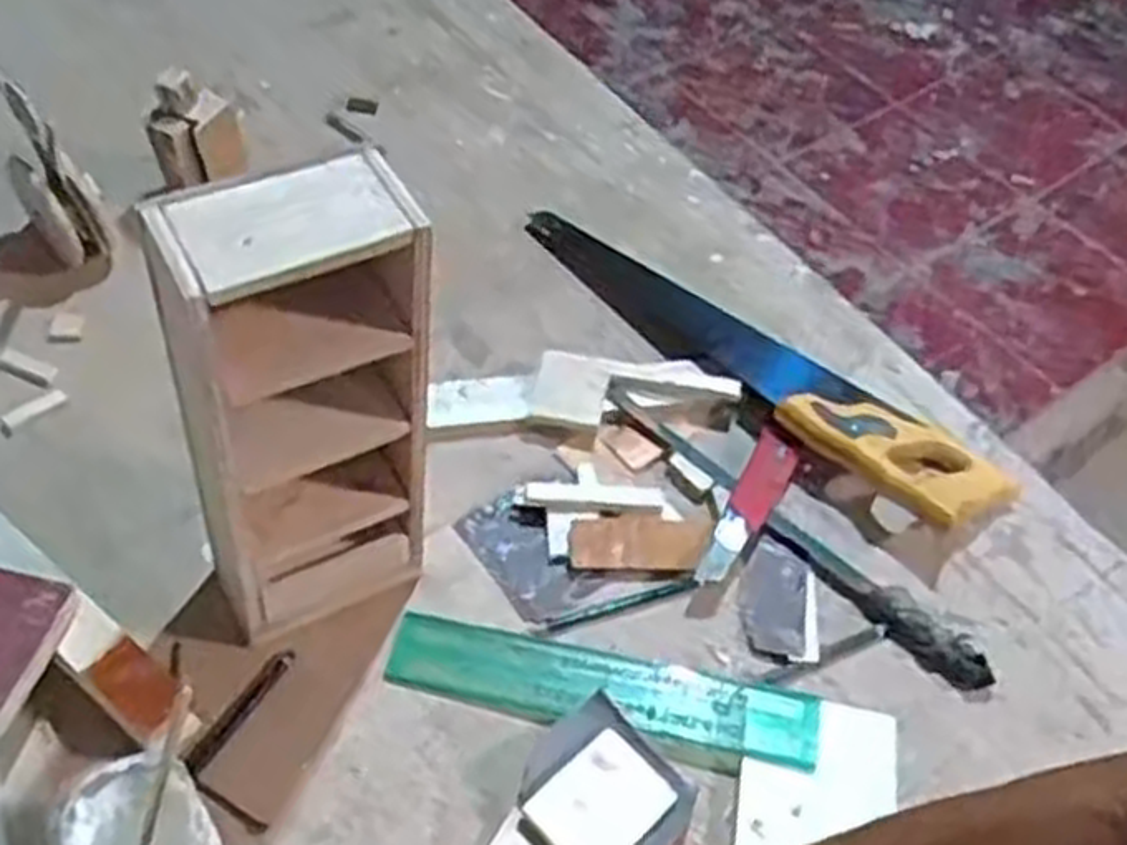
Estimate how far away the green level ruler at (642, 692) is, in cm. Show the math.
Opposite edges: (389, 653), (818, 744)
True span across the line of sight ≈ 25.7 cm
Span in pixels = √((818 - 389)² + (744 - 653)²) = 439 px
Focal length ≈ 1150 px
Distance from the camera = focal length × true span / span in pixels = 1150 × 25.7 / 439 = 67.3 cm
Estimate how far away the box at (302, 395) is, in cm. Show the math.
Opposite edges: (270, 173), (367, 596)
True span across the line of sight ≈ 22.6 cm
Span in pixels = √((367 - 270)² + (596 - 173)²) = 434 px
Distance from the camera = focal length × true span / span in pixels = 1150 × 22.6 / 434 = 59.9 cm
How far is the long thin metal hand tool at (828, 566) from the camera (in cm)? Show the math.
Opposite edges: (616, 406), (993, 681)
True span across the line of sight ≈ 30.8 cm
Span in pixels = √((993 - 616)² + (681 - 406)²) = 467 px
Distance from the camera = focal length × true span / span in pixels = 1150 × 30.8 / 467 = 75.8 cm
